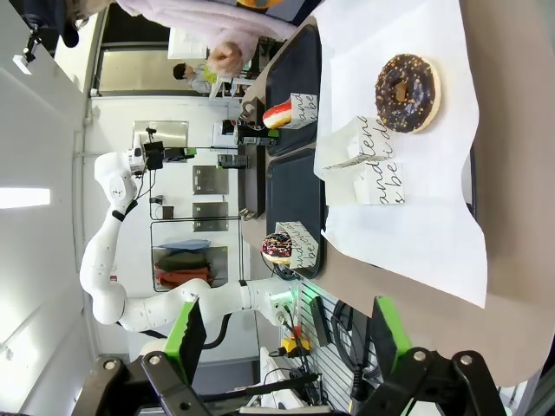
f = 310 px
Query: Find which of the spot at pixel (101, 212) and the spot at pixel (61, 137) lies farther from the camera.
Result: My answer is the spot at pixel (101, 212).
Query: Find which of the spot at pixel (206, 247) and the spot at pixel (535, 315) lies farther from the camera.
Result: My answer is the spot at pixel (206, 247).
Query: Find which of the spot at pixel (198, 218) and the spot at pixel (73, 305) lies farther from the camera.
Result: My answer is the spot at pixel (198, 218).
Query: I want to know how far the spot at pixel (170, 117) is from the camera. Measure in meters. Round it.
Result: I'd estimate 3.5 metres.
Query: Checking: how far is the spot at pixel (73, 305) from the spot at pixel (170, 117), in meters? Round it.
Result: They're about 2.4 metres apart.
Query: What distance is there between the spot at pixel (101, 212) and the spot at pixel (206, 247), in meters? Round it.
Result: roughly 1.4 metres
Query: What's the spatial distance between the spot at pixel (535, 315) and the spot at pixel (198, 218), in meters? Round it.
Result: About 3.8 metres.
